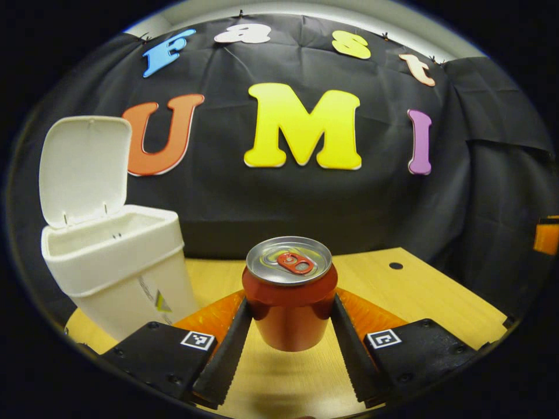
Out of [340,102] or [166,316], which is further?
[340,102]

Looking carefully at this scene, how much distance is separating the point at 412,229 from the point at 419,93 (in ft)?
2.09

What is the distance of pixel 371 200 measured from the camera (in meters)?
0.54

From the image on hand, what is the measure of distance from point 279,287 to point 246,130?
46.8 cm

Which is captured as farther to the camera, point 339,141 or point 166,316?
point 339,141

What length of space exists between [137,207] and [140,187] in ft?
0.86

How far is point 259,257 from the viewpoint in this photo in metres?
0.12

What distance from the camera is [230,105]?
1.418 ft

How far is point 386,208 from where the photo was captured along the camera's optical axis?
0.56 meters

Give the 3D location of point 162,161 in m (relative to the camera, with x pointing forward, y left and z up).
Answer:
(0.441, 0.335, 0.156)

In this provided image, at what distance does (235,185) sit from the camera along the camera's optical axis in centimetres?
48.5

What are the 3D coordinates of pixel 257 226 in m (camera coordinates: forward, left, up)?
(0.525, 0.063, -0.055)

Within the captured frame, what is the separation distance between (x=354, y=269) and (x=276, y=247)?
50.7 cm

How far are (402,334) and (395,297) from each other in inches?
17.61

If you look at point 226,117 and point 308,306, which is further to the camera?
point 226,117

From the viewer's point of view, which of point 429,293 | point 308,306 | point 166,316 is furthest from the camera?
point 429,293

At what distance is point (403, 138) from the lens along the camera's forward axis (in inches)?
19.24

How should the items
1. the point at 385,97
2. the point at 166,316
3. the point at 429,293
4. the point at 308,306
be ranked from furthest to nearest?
the point at 385,97
the point at 429,293
the point at 166,316
the point at 308,306

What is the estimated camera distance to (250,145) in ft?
1.52

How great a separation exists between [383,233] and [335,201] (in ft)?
0.84

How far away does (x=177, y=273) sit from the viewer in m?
0.21

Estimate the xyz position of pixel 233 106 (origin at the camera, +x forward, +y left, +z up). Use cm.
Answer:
(43.4, 13.3, 32.5)

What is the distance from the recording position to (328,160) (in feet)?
1.62
